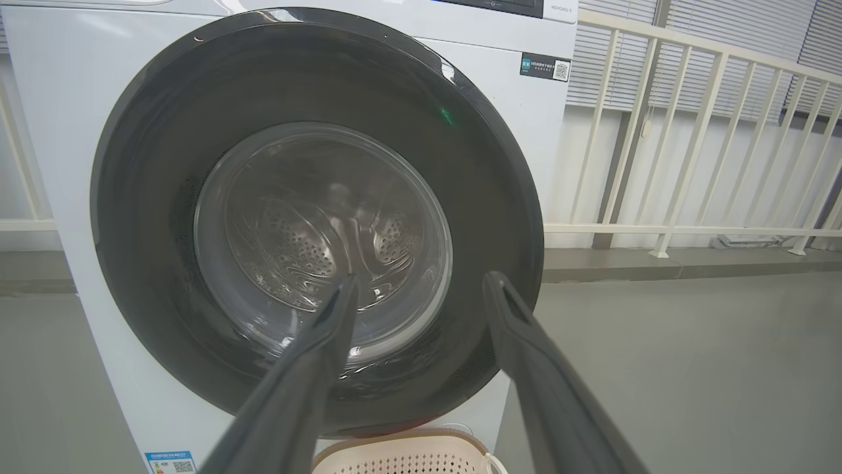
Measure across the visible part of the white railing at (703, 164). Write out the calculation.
Real span ≈ 91.7 cm
Edges: (692, 234), (723, 43)
Span in the image = √((723 − 692)² + (234 − 43)²) = 193 px
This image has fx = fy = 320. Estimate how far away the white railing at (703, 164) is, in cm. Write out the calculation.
Depth = focal length × real span / span in the image = 320 × 91.7 / 193 = 152.0 cm
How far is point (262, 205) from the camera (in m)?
0.41
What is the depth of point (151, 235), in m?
0.34
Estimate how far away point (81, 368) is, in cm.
79.0
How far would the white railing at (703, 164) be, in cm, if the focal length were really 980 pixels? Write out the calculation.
Depth = focal length × real span / span in the image = 980 × 91.7 / 193 = 465.6 cm
